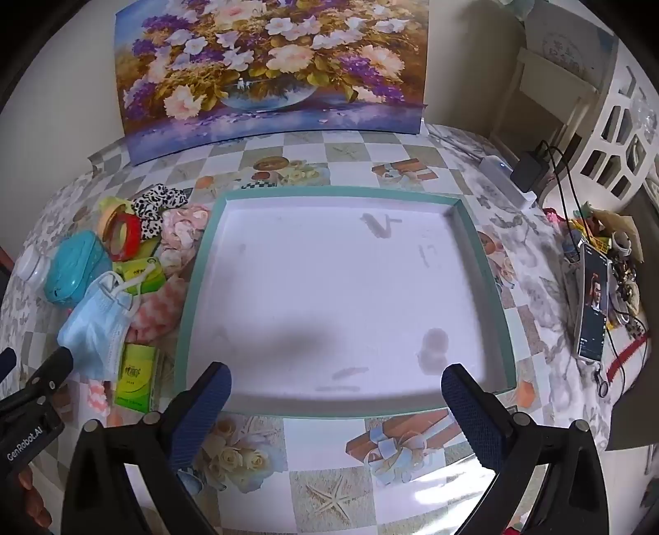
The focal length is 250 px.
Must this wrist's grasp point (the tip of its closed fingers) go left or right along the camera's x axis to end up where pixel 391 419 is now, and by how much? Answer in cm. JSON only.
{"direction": "right", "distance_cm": 4.8}

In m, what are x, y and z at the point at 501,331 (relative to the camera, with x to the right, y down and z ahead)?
(0.164, 0.041, 0.206)

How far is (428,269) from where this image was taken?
0.258 metres

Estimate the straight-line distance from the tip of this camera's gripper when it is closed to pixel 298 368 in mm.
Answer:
88

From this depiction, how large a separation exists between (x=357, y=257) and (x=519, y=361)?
21.3cm

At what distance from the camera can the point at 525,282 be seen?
0.259 m

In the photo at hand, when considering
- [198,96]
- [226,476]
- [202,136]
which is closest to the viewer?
[226,476]

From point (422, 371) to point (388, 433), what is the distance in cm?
6.3

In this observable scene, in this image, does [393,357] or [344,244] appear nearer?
[393,357]

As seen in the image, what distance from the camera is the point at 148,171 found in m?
0.345

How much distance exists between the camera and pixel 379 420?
0.189 m

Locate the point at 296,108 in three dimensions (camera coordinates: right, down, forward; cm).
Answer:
(-6.5, -31.8, 35.6)

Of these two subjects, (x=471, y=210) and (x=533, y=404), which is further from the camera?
(x=471, y=210)

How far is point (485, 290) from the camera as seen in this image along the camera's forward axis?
0.233 meters

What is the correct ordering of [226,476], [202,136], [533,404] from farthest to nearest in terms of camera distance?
[202,136]
[533,404]
[226,476]

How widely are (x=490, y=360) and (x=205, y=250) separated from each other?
0.308m

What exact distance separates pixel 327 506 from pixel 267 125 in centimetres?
53.3

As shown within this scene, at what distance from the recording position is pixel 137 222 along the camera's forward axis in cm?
20.3

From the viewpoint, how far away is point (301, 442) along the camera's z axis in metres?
0.179

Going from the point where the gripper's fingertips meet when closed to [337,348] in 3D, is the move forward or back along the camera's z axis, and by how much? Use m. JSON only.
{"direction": "forward", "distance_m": 0.086}

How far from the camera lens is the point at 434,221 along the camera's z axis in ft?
0.959

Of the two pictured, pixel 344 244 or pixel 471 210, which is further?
pixel 471 210

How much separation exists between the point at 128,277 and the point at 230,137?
0.323 metres

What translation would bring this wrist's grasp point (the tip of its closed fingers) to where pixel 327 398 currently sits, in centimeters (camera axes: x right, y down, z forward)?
(-0.6, 5.3, 6.6)

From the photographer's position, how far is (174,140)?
351 millimetres

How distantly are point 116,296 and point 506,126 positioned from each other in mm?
818

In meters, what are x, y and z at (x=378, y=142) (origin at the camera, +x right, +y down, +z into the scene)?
(0.077, -0.253, 0.376)
